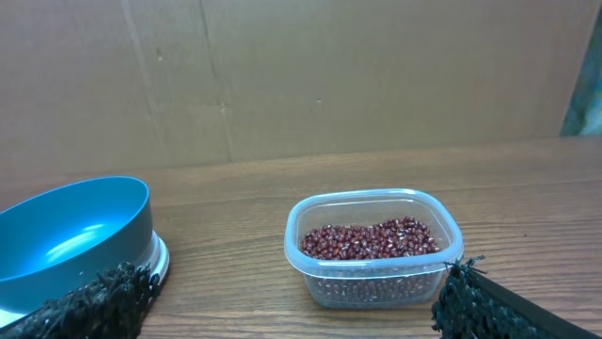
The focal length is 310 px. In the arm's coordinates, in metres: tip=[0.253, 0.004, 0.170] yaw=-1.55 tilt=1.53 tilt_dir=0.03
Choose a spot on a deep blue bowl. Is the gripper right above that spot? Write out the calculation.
Deep blue bowl: at (70, 234)
Spot straight below the gripper: below the image
Offset right in the image ≈ -0.294 m
Offset up in the image ≈ 0.219 m
Image right, in the arm's axes = (cos(yaw), sin(yaw)) = (cos(-1.55), sin(-1.55)) = (0.021, -1.000)
Image up, in the arm's axes = (-sin(yaw), cos(yaw)) = (1.000, 0.021)
Move = offset right × image right + offset up × image up = -0.294 × (0.021, -1.000) + 0.219 × (1.000, 0.021) = (0.213, 0.299) m
Goal = tip + move = (0.253, 0.004) + (0.213, 0.299) = (0.466, 0.303) m
Length of the move = √(0.213² + 0.299²) = 0.367 m
Lined up (within 0.02 m)? 0.367 ≥ 0.02, so no
